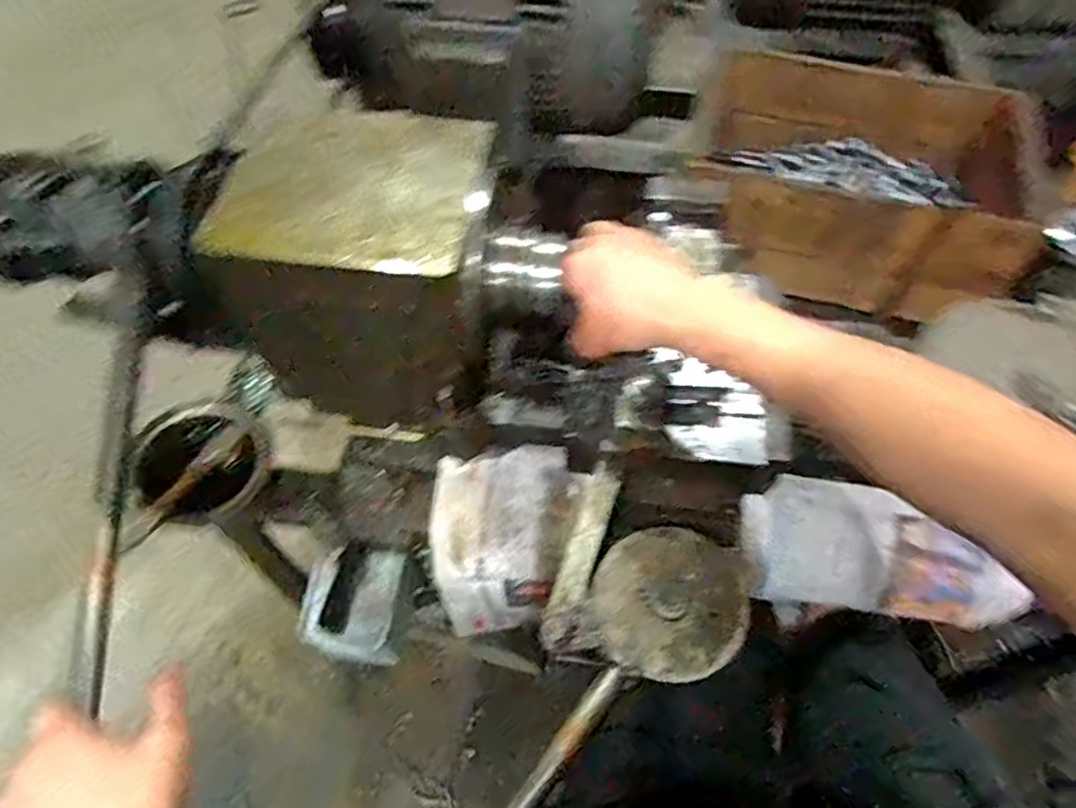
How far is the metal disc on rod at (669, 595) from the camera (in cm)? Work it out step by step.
Edges: (587, 604), (751, 604)
Real span ~ 10.8 cm
Span in pixels = 751 - 587 = 164 px
Focal length ~ 680 px
Distance = focal length * real span / span in pixels = 680 * 10.8 / 164 = 44.8 cm
